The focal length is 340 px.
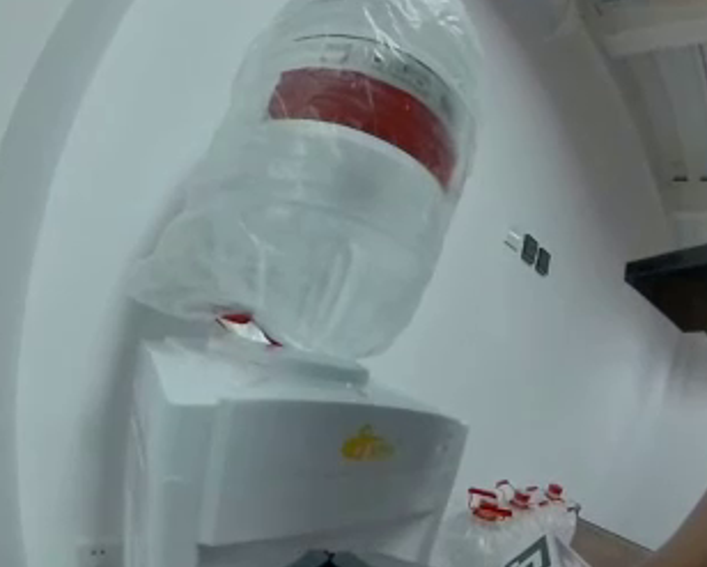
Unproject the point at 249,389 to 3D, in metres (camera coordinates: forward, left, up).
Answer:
(0.209, 0.068, -0.066)

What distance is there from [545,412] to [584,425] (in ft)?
1.387

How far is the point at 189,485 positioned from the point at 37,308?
454 mm

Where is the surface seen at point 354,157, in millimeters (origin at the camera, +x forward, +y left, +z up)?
(292, -1, 104)

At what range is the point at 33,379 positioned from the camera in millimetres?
388

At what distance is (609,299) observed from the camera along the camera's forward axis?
5.048ft

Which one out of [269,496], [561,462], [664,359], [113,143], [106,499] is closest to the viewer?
[269,496]

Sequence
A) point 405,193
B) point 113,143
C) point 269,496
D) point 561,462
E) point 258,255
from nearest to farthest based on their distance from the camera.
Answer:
point 269,496
point 258,255
point 405,193
point 113,143
point 561,462

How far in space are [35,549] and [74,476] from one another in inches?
6.25

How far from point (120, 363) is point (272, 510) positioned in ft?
1.360

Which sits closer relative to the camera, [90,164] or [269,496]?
[269,496]

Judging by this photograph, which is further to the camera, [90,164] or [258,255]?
[90,164]

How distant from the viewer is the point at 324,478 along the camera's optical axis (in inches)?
8.43

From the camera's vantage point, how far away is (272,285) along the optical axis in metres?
0.264

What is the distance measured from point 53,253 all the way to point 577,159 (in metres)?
1.819

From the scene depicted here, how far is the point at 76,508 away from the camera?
378 mm

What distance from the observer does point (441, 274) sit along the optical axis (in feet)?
3.073

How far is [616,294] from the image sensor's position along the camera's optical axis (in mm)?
1590

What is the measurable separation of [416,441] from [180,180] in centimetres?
53.8

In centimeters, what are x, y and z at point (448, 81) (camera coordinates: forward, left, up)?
(35.0, -9.6, 21.2)

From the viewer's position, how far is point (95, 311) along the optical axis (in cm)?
45.7

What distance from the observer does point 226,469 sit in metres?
0.174

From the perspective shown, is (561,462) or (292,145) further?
(561,462)
